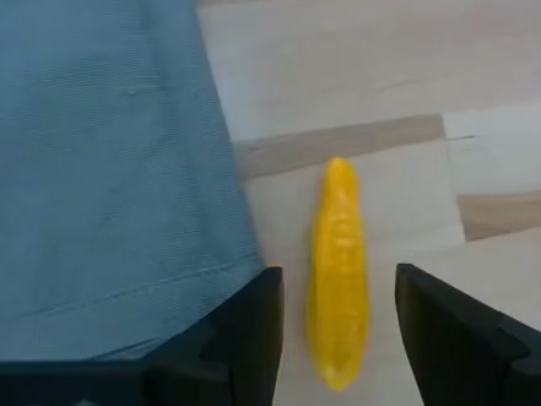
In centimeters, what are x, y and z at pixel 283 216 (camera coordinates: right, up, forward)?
(0.5, -0.4, 12.6)

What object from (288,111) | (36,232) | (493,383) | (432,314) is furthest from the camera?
(288,111)

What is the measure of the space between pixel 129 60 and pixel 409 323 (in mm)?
104

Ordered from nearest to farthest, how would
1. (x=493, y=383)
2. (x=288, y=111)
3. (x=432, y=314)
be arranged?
(x=493, y=383)
(x=432, y=314)
(x=288, y=111)

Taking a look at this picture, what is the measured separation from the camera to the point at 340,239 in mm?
119

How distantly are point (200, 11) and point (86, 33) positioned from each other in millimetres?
35

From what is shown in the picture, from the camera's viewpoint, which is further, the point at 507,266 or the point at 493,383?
the point at 507,266

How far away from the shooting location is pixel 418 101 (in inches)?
5.24

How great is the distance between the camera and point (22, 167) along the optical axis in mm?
111

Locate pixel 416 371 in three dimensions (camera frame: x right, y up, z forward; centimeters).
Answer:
(3.4, -3.9, 8.8)

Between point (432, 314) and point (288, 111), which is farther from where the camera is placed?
point (288, 111)

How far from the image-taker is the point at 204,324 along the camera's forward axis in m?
0.072

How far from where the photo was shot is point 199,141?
0.378ft

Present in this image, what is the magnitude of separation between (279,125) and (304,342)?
0.228ft

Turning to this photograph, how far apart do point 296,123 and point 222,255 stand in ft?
0.162

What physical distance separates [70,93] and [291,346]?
9.7 centimetres

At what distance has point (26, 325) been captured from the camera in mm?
107

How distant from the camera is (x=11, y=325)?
0.349ft

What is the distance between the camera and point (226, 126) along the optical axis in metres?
0.118

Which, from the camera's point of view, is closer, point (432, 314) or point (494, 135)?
point (432, 314)

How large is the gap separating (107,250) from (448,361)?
3.45 inches

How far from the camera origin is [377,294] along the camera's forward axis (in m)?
0.127

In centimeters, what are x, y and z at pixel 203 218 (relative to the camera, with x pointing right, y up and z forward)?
(-1.9, -0.5, 11.3)
